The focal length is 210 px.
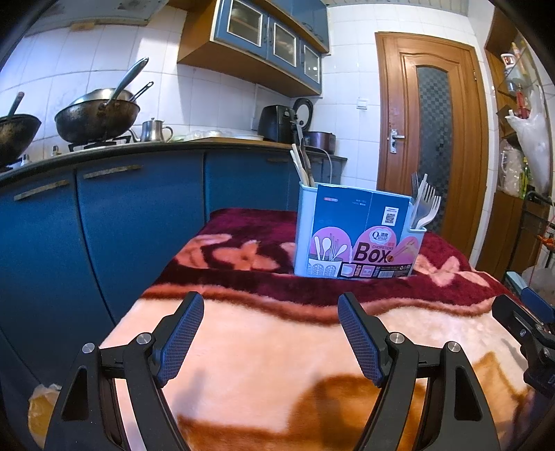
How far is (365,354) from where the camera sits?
2.92 inches

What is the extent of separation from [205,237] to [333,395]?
32.7 centimetres

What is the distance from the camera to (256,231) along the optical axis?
41.6 cm

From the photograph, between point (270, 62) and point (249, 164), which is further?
point (270, 62)

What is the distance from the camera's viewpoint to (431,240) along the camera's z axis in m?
0.40

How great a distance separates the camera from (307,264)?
270mm

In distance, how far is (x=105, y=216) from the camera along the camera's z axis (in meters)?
0.39

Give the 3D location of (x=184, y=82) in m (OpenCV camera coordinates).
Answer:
(-0.475, -0.835, 0.854)

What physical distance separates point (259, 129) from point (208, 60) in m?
0.55

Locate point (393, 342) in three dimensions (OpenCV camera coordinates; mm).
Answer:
(48, 42, 68)

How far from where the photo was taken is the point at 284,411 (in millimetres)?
105

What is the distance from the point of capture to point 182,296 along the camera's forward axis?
0.21 meters

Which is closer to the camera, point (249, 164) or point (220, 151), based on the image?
point (220, 151)

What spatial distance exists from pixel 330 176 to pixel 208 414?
4.742 ft

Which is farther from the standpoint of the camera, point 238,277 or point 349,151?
point 349,151

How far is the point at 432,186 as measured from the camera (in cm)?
115.3

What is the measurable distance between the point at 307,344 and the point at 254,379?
5.5 centimetres
